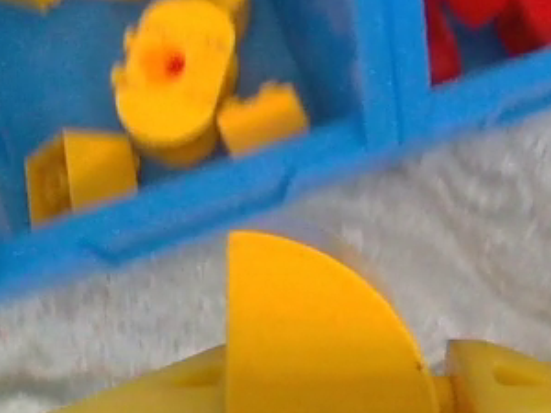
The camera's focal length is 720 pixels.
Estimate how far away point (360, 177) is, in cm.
30.8
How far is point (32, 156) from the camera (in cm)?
28.3
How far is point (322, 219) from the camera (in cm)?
30.0
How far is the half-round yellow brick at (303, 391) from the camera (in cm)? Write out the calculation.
Real size: about 2.0 cm
Edge pixels: (226, 391), (436, 391)
Apparent size = 436 - 226 = 210 px
Depth = focal length * real size / apparent size = 720 * 2.0 / 210 = 6.9 cm
